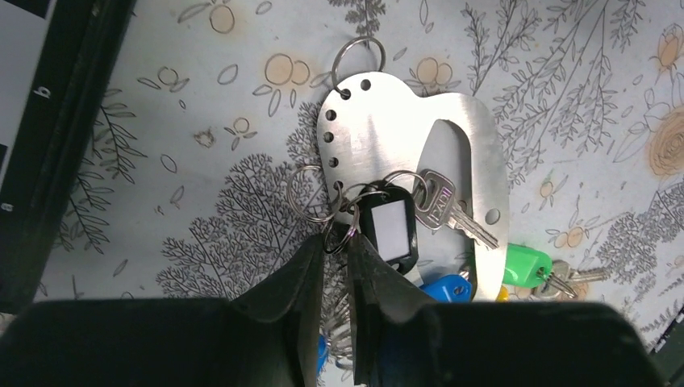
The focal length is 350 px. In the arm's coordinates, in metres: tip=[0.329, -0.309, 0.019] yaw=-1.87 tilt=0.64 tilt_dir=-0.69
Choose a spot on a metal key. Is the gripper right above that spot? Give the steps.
Metal key: at (438, 213)
Spot straight below the gripper: (337, 239)
Offset right in the image ~ 0.049 m
Offset up in the image ~ 0.007 m
Image right, in the arm's axes = (cos(yaw), sin(yaw)) = (cos(-1.87), sin(-1.87)) = (-0.295, -0.956)
Image up, in the arm's axes = (-sin(yaw), cos(yaw)) = (0.956, -0.295)
Move = offset right * image right + offset up * image up = 0.049 * (-0.295, -0.956) + 0.007 * (0.956, -0.295) = (-0.008, -0.049) m
Target = tip + move = (0.329, -0.309) + (-0.008, -0.049) = (0.321, -0.358) m
Length of the move = sqrt((-0.008)**2 + (-0.049)**2) = 0.050 m
Lined up (within 0.02 m)? 0.050 >= 0.02, so no
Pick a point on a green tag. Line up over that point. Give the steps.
Green tag: at (526, 260)
Spot straight below the gripper: (337, 239)
Offset right in the image ~ 0.105 m
Offset up in the image ~ -0.024 m
Image right, in the arm's axes = (cos(yaw), sin(yaw)) = (cos(-1.87), sin(-1.87)) = (-0.295, -0.956)
Image up, in the arm's axes = (-sin(yaw), cos(yaw)) = (0.956, -0.295)
Move = offset right * image right + offset up * image up = 0.105 * (-0.295, -0.956) + (-0.024) * (0.956, -0.295) = (-0.054, -0.093) m
Target = tip + move = (0.329, -0.309) + (-0.054, -0.093) = (0.275, -0.402) m
Length of the move = sqrt((-0.054)**2 + (-0.093)**2) = 0.108 m
Lined up already (within 0.02 m)? 0.108 >= 0.02, so no
